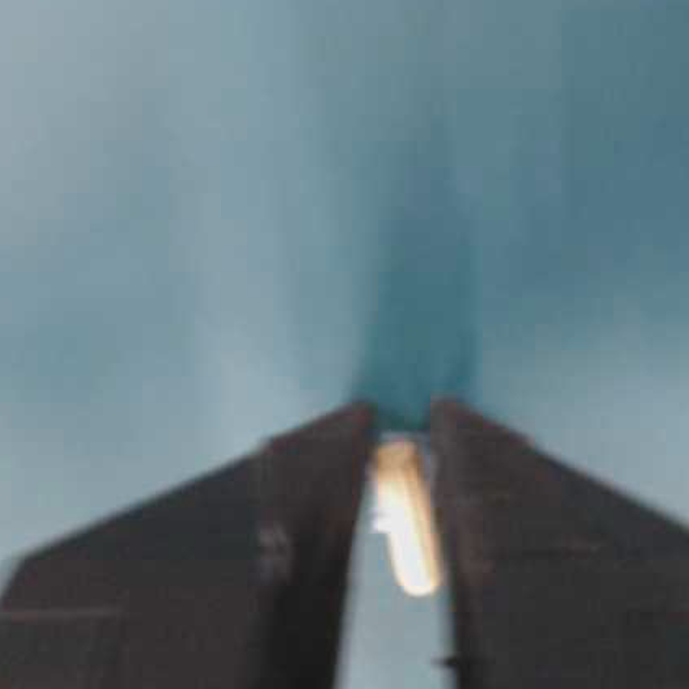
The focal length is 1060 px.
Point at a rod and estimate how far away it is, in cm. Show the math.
Position in the image: (406, 514)
Opposite edges: (389, 439), (415, 596)
Size in pixels = √((415 - 389)² + (596 - 439)²) = 159 px
Physical size ≈ 2.8 cm
Depth = focal length · physical size / size in pixels = 1060 · 2.8 / 159 = 18.7 cm
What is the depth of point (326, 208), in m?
0.166
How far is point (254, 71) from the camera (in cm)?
15.9
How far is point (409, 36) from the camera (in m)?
0.157
